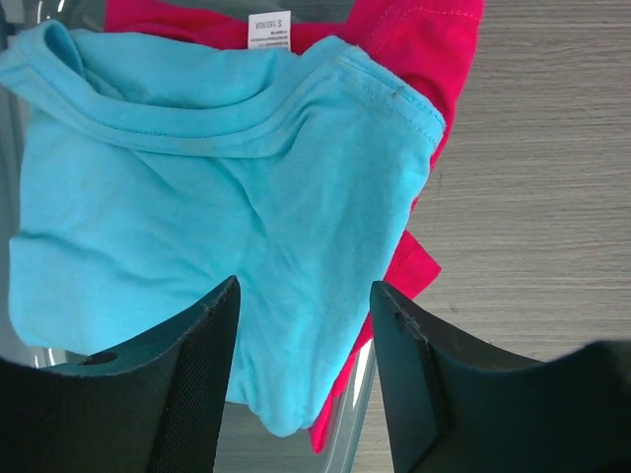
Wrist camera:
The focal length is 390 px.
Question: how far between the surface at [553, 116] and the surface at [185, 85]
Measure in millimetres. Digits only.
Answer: 228

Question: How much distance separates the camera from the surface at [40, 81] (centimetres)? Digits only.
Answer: 19.0

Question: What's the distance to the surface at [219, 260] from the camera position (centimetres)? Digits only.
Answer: 22.1

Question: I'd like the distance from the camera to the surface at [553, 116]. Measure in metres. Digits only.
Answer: 0.251

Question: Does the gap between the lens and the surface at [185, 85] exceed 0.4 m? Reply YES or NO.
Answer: NO

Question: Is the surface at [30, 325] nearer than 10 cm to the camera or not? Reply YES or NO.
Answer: NO

